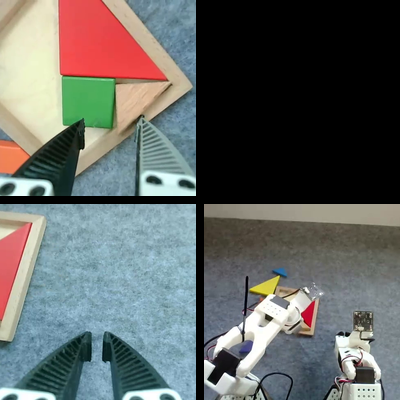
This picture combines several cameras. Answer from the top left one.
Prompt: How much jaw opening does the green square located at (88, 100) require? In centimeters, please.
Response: Close to 3.6 cm.

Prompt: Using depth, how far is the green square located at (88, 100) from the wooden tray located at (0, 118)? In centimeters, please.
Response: They're about 6.8 cm apart.

